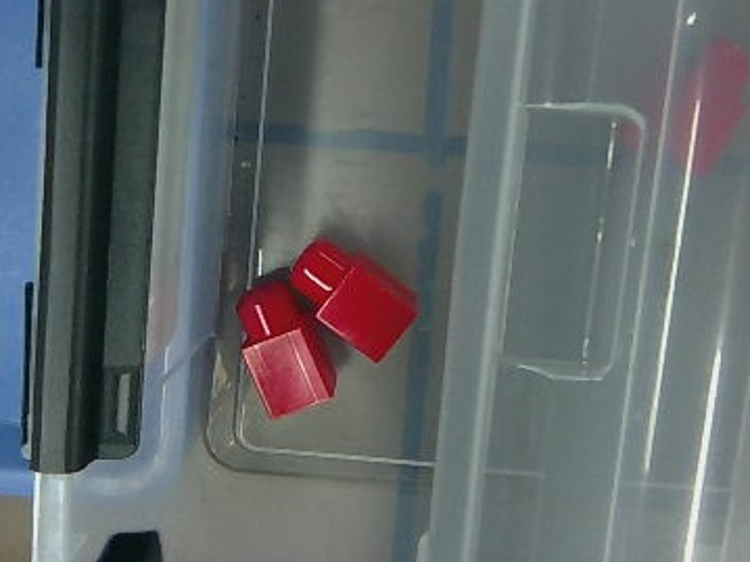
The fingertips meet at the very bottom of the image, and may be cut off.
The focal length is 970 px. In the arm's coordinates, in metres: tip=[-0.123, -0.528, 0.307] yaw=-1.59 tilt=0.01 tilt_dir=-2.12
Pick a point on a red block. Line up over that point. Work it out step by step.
Red block: pixel (364, 306)
Where the gripper would land: (400, 243)
Gap right in the picture ≈ -0.018 m
Gap up in the picture ≈ -0.022 m
Picture right, in the arm's axes = (cos(yaw), sin(yaw)) = (cos(-1.59), sin(-1.59)) = (-0.019, -1.000)
Picture up, in the arm's axes = (-sin(yaw), cos(yaw)) = (1.000, -0.019)
Move = gap right × picture right + gap up × picture up = -0.018 × (-0.019, -1.000) + (-0.022) × (1.000, -0.019) = (-0.022, 0.018) m
Goal = tip + move = (-0.123, -0.528) + (-0.022, 0.018) = (-0.145, -0.510) m
Length of the move = √((-0.022)² + 0.018²) = 0.028 m
Lined up before moving (within 0.02 m)? 0.028 ≥ 0.02, so no
